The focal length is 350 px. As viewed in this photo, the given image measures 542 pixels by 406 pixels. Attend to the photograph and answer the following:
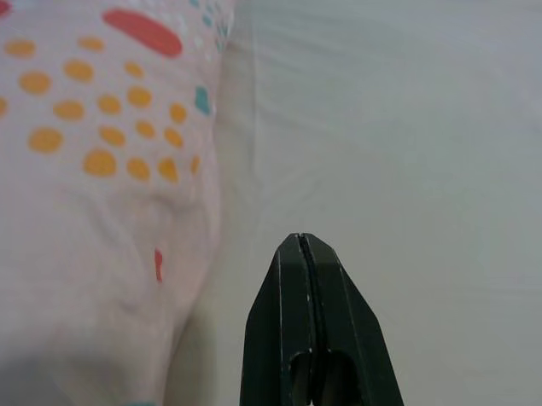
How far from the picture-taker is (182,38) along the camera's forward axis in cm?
27.6

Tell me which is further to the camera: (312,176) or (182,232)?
(312,176)

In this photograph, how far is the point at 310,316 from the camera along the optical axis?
7.2cm

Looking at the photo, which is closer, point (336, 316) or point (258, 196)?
point (336, 316)

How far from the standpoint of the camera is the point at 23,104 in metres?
0.153

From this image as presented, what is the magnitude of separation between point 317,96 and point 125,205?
0.267 metres

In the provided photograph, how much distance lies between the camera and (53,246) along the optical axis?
0.404 feet

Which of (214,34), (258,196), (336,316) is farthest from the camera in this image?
(214,34)

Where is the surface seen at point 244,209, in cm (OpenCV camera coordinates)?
(-1.9, 0.5, 25.4)

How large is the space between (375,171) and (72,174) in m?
0.218

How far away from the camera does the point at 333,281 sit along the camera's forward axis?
3.11 inches

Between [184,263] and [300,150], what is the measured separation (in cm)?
15.4

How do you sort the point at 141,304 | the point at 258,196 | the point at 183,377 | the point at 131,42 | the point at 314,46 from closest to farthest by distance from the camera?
the point at 141,304 → the point at 183,377 → the point at 131,42 → the point at 258,196 → the point at 314,46

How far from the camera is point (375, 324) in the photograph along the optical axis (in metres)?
0.072

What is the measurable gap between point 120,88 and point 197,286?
11.9cm

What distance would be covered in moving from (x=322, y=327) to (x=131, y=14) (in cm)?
26.3

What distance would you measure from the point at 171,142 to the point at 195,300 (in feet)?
0.303

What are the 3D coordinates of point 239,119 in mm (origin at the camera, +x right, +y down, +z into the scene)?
(-32, -82, 344)

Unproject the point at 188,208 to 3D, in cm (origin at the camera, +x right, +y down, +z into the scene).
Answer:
(-4.6, 0.3, 19.4)

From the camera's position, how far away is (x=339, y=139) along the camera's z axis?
0.313 meters

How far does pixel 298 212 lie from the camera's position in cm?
25.0

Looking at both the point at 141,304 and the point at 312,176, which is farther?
the point at 312,176

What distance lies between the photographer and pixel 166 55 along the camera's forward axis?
0.799 feet
